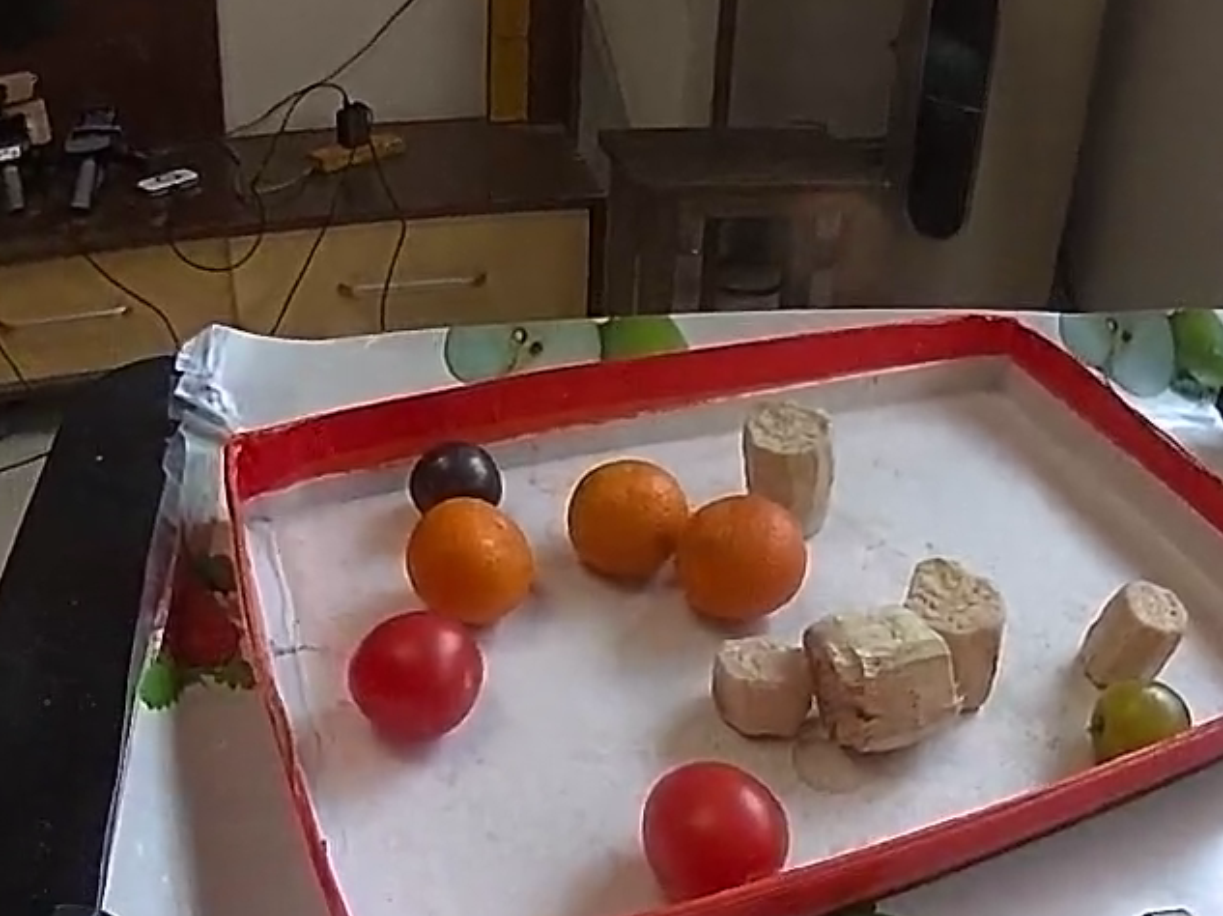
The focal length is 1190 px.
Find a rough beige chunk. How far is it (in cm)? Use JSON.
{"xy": [967, 613], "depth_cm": 30.0}
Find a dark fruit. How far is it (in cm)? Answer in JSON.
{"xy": [451, 474], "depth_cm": 35.9}
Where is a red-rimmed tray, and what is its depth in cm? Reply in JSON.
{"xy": [483, 874], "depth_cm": 26.6}
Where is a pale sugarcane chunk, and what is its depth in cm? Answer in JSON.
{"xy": [1138, 630], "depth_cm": 30.7}
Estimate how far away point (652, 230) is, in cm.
163.7
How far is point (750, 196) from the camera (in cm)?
160.9
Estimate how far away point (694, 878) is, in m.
0.249
